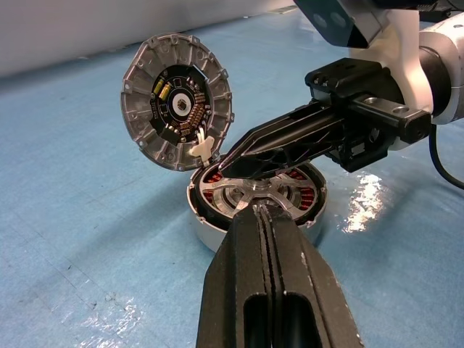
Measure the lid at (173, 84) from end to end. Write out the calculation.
Real size: about 8.6 cm
Endpoints: (164, 34), (189, 169)
Size in pixels = sqrt((189 - 164)^2 + (169 - 34)^2) = 137 px
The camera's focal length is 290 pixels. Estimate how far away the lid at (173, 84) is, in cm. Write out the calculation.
Depth = focal length * real size / size in pixels = 290 * 8.6 / 137 = 18.2 cm
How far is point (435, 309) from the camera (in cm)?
15.9
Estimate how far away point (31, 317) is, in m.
0.155
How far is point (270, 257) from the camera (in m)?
0.072
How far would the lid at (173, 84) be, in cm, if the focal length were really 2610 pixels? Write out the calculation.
Depth = focal length * real size / size in pixels = 2610 * 8.6 / 137 = 163.8 cm
